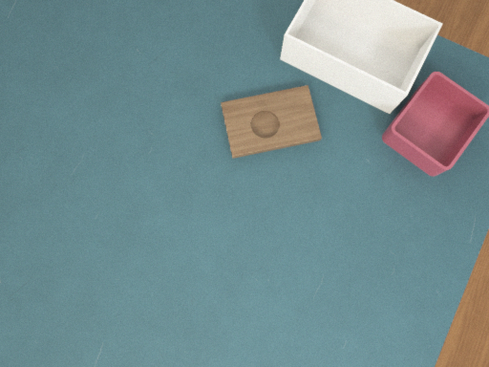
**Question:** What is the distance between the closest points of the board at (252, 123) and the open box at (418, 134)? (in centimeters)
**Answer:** 7.8 centimetres.

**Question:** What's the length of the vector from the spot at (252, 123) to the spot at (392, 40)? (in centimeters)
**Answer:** 21.9 centimetres.

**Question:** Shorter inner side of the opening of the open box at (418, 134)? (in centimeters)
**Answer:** 7.6 centimetres.

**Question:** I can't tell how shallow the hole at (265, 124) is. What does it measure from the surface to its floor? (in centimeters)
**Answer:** 0.7 centimetres.

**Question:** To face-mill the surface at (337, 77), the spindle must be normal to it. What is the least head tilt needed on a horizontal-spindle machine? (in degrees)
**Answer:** 0°.

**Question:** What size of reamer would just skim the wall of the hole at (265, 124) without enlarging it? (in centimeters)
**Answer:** 3.6 centimetres.

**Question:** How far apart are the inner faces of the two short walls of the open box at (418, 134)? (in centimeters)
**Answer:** 9.2 centimetres.

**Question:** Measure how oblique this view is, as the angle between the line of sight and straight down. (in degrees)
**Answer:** 11°.

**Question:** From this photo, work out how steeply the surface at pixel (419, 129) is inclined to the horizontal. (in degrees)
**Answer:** 0°.

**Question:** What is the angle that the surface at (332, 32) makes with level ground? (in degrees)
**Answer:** 0°.

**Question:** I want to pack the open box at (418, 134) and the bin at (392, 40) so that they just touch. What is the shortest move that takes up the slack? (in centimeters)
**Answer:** 0.9 centimetres.

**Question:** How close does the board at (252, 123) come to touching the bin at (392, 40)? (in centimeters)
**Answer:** 1.9 centimetres.

